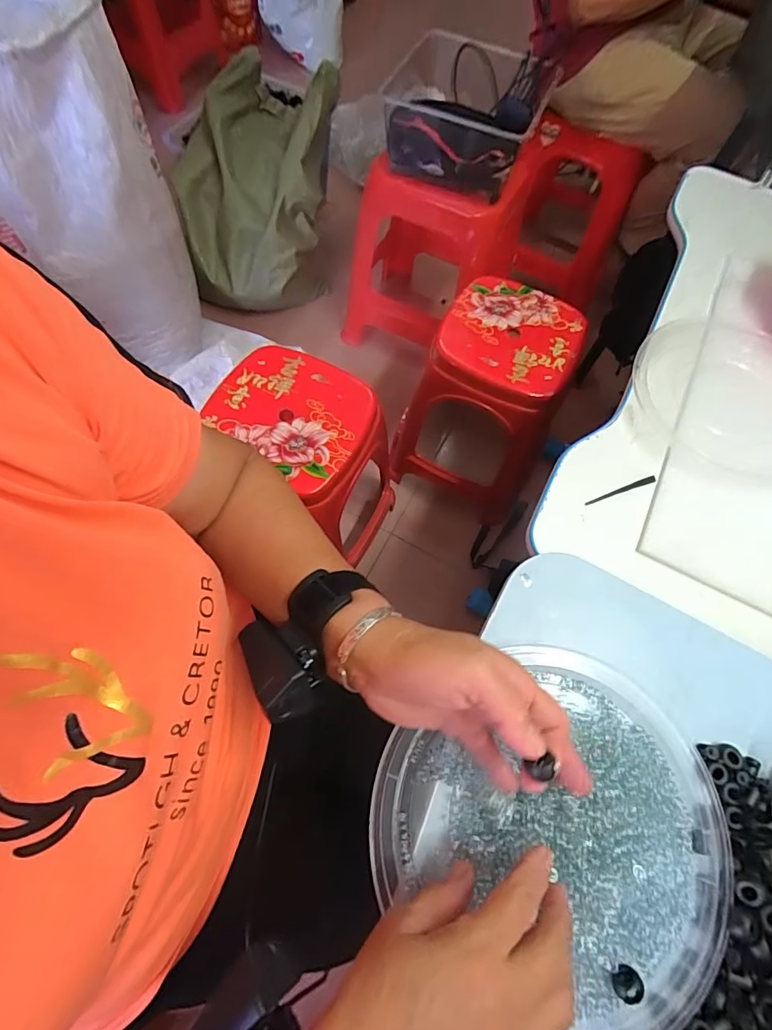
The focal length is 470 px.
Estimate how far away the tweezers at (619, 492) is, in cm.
51.1
